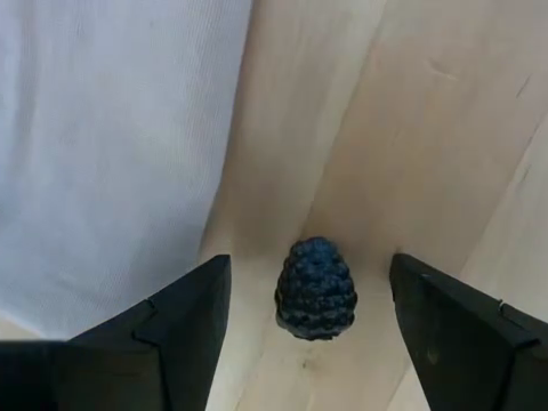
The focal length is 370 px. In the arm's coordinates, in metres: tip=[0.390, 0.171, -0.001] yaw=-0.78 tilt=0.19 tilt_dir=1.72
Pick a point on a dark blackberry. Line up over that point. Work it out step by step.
Dark blackberry: pixel (314, 289)
Spot straight below the gripper: (314, 273)
Gap right in the picture ≈ 0.001 m
Gap up in the picture ≈ 0.002 m
Picture right, in the arm's axes = (cos(yaw), sin(yaw)) = (cos(-0.78), sin(-0.78)) = (0.711, -0.703)
Picture up, in the arm's axes = (-sin(yaw), cos(yaw)) = (0.703, 0.711)
Move = gap right × picture right + gap up × picture up = 0.001 × (0.711, -0.703) + 0.002 × (0.703, 0.711) = (0.002, 0.001) m
Goal = tip + move = (0.390, 0.171) + (0.002, 0.001) = (0.392, 0.172) m
Distance to move = √(0.002² + 0.001²) = 0.002 m
Lined up before moving (within 0.02 m)? 0.002 < 0.02, so yes
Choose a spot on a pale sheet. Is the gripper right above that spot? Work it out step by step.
Pale sheet: pixel (73, 137)
Spot straight below the gripper: (314, 273)
Gap right in the picture ≈ -0.061 m
Gap up in the picture ≈ 0.040 m
Picture right, in the arm's axes = (cos(yaw), sin(yaw)) = (cos(-0.78), sin(-0.78)) = (0.711, -0.703)
Picture up, in the arm's axes = (-sin(yaw), cos(yaw)) = (0.703, 0.711)
Move = gap right × picture right + gap up × picture up = -0.061 × (0.711, -0.703) + 0.040 × (0.703, 0.711) = (-0.015, 0.071) m
Goal = tip + move = (0.390, 0.171) + (-0.015, 0.071) = (0.375, 0.242) m
Distance to move = √((-0.015)² + 0.071²) = 0.073 m
Lined up (within 0.02 m)? 0.073 ≥ 0.02, so no
